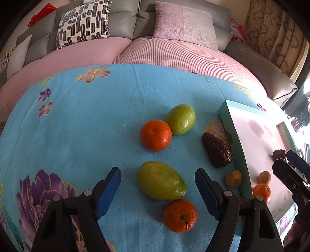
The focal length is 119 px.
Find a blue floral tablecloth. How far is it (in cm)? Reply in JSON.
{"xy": [81, 124], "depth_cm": 15.5}
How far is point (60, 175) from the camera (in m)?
0.109
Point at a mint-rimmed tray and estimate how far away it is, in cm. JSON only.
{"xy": [230, 126], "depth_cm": 16.4}
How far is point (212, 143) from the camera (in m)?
0.147
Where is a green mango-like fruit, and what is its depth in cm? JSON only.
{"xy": [161, 181], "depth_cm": 10.2}
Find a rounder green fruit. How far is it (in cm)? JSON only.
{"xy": [181, 119], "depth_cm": 14.9}
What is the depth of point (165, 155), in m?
0.149
